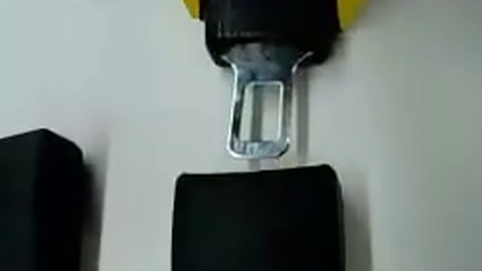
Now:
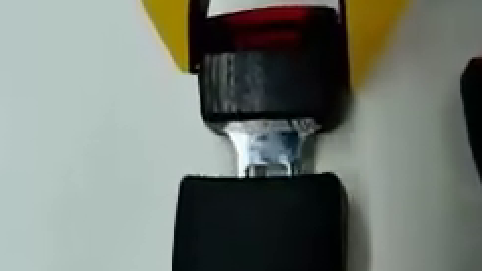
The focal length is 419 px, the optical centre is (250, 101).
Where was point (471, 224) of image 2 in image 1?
hidden
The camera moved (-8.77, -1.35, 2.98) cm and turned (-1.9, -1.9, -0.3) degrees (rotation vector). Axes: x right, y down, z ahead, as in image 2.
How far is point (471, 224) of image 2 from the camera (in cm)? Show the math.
Match in image 1: hidden, so can't triangulate
Estimated depth: about 12.4 cm
